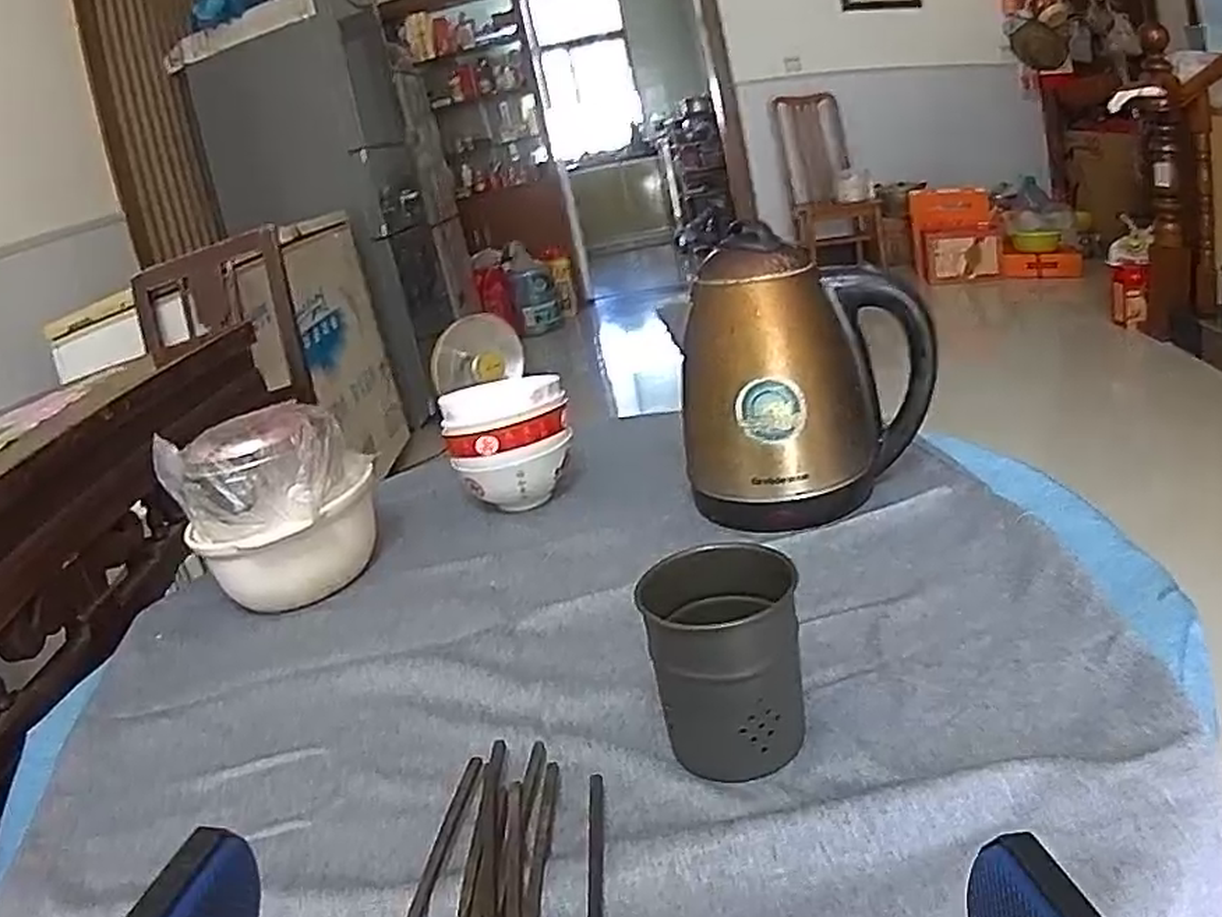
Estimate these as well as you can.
The cup, when compared with the white pot at (302,564) in the photo, sits on the right.
The side of the image the white pot at (302,564) must move toward to reach the bronze kettle is the right.
With the cup as reference, camera depth of the white pot at (302,564): farther.
the cup is the destination; in depth from the camera, the bronze kettle goes closer
Along the image's vertical axis, the cup is displaced from the bronze kettle in this direction: down.
